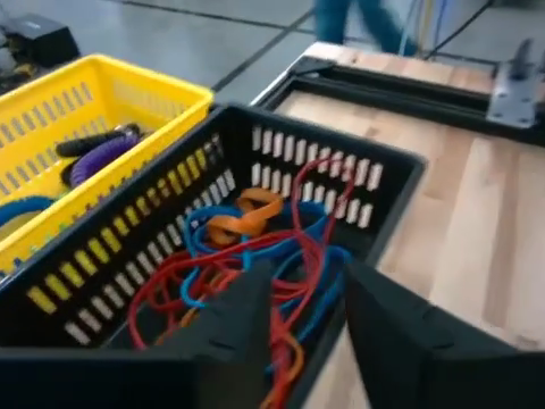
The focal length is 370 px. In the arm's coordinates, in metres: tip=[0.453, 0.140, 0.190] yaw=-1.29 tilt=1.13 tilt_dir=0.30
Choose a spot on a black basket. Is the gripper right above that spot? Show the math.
Black basket: at (57, 306)
Where the gripper would land: (307, 359)
Gap right in the picture ≈ -0.101 m
Gap up in the picture ≈ 0.011 m
Picture right, in the arm's axes = (cos(yaw), sin(yaw)) = (cos(-1.29), sin(-1.29)) = (0.277, -0.961)
Picture up, in the arm's axes = (-sin(yaw), cos(yaw)) = (0.961, 0.277)
Move = gap right × picture right + gap up × picture up = -0.101 × (0.277, -0.961) + 0.011 × (0.961, 0.277) = (-0.017, 0.100) m
Target = tip + move = (0.453, 0.140) + (-0.017, 0.100) = (0.436, 0.240) m
Distance to move = √((-0.017)² + 0.100²) = 0.101 m
Lined up (within 0.02 m)? 0.101 ≥ 0.02, so no
